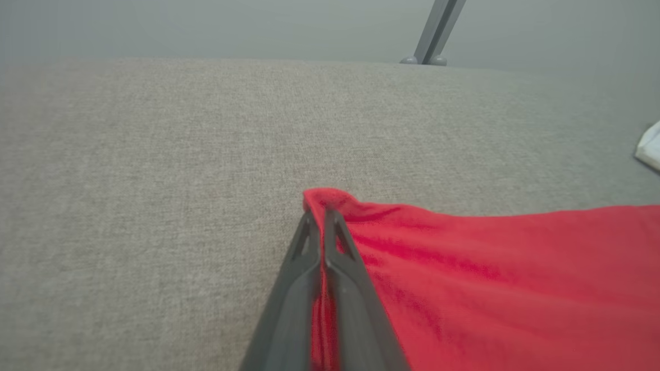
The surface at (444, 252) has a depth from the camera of 116 mm.
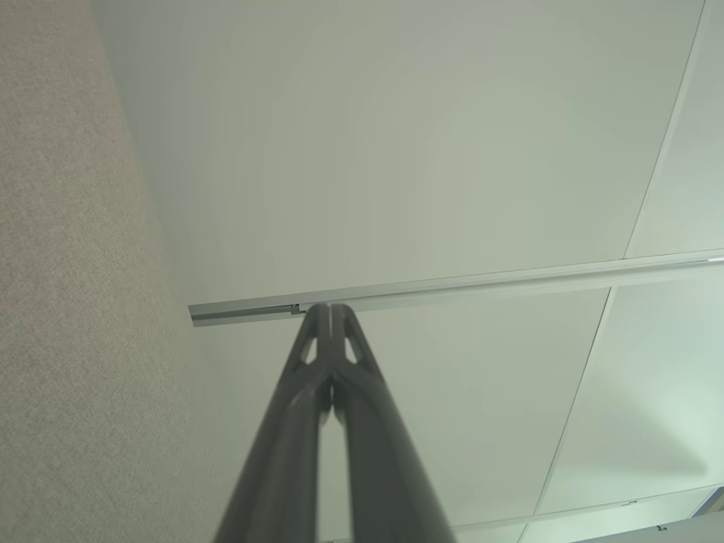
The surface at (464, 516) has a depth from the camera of 1354 mm.
